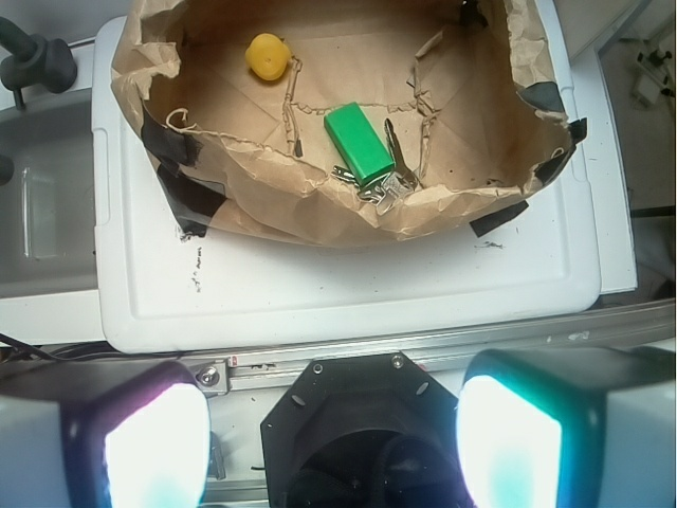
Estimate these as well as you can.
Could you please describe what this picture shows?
A robot's gripper camera looks down at an open brown paper bag, held with black tape on a white surface, containing a green block, a rounded yellow object and some metallic items.
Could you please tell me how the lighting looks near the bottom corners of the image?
It is very bright and overexposed there, with glowing white, purple and teal light.
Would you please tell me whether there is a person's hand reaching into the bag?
No, there isn't.
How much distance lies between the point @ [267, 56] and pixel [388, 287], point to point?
8.2 inches
